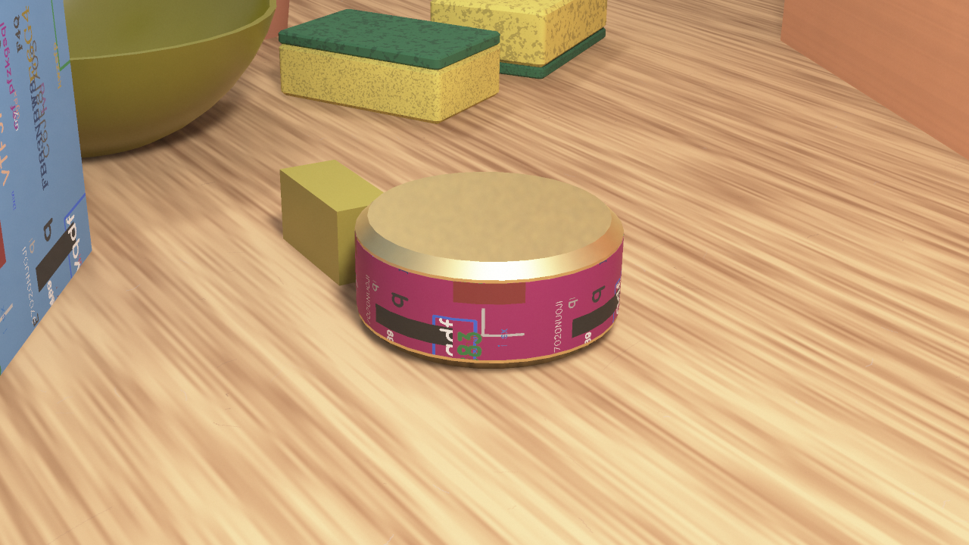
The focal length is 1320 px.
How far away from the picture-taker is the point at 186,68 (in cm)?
52.6

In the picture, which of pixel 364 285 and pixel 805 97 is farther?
pixel 805 97

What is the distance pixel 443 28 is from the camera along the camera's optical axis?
0.65m

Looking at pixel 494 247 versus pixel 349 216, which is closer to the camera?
pixel 494 247

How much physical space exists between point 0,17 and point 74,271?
0.10 m

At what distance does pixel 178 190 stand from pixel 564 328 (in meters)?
0.21

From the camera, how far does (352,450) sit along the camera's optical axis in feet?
1.16

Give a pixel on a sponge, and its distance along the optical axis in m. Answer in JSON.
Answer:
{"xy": [390, 64], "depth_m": 0.612}

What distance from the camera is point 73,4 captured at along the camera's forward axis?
2.144ft

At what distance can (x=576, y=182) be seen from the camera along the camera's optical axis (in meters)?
0.54

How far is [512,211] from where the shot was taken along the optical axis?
41.7 cm

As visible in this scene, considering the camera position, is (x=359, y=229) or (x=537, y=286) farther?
(x=359, y=229)

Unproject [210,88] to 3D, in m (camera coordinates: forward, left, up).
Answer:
(0.550, 0.114, 0.077)

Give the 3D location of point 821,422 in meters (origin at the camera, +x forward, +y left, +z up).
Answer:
(0.369, -0.095, -0.042)

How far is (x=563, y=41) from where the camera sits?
27.61 inches

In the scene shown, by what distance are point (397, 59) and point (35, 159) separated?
0.23 meters

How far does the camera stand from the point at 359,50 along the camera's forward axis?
24.28 inches
